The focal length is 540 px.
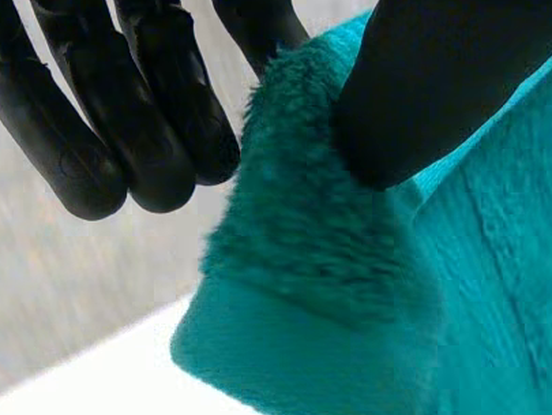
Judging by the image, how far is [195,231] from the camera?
2.459 feet

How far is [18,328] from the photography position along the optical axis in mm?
663

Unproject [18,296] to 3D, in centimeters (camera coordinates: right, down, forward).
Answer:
(-33.2, 11.5, 65.8)

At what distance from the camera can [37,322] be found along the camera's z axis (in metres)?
0.67

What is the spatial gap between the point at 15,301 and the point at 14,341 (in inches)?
2.19

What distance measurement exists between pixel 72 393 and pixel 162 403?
0.15 meters

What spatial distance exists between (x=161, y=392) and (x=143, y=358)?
9.0 cm

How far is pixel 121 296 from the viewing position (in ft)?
2.35

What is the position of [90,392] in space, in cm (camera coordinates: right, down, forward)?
(-21.4, 21.4, 59.6)

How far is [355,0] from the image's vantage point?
0.80 metres

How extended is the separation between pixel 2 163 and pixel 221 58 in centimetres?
31.7

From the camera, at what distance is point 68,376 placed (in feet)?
2.12

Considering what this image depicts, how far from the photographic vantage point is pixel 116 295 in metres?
0.71

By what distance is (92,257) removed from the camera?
2.269 ft

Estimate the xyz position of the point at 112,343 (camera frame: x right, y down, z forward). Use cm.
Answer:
(-21.8, 18.1, 69.3)

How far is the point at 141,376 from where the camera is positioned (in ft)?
1.95

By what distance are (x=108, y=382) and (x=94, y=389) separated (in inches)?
0.70
